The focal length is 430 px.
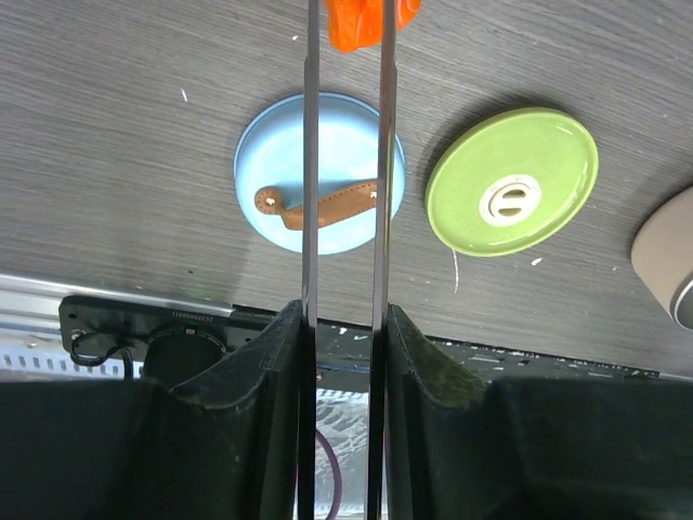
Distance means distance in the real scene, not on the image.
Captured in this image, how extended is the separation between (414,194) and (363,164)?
0.198 feet

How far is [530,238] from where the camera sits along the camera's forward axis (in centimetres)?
31.8

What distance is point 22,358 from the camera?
37.7 centimetres

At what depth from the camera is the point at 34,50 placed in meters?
0.213

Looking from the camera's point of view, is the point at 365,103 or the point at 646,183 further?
the point at 646,183

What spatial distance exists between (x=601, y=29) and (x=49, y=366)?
0.499m

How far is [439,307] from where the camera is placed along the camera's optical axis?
1.273ft

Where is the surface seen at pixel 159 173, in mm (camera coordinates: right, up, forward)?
(-118, 56, 267)

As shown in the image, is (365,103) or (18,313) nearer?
(365,103)

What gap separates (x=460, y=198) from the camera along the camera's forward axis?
0.948 feet

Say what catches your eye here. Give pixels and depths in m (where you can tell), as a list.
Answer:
- green lid (511, 183): 0.286 m
- brown strap handle (325, 204)
- blue lid (324, 174)

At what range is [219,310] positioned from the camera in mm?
361

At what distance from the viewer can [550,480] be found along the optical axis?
0.103 ft

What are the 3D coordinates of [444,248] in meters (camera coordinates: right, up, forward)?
(0.077, 0.010, 0.337)

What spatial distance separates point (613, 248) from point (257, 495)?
1.240ft

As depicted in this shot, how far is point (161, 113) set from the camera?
9.48 inches

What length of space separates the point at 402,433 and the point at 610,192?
313 mm

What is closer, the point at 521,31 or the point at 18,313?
the point at 521,31
